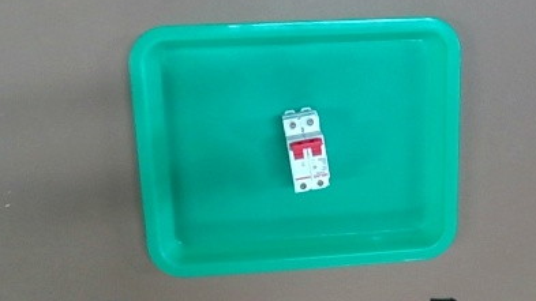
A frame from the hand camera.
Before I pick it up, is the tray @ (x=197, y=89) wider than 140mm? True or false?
True
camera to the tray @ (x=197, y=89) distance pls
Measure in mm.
549mm
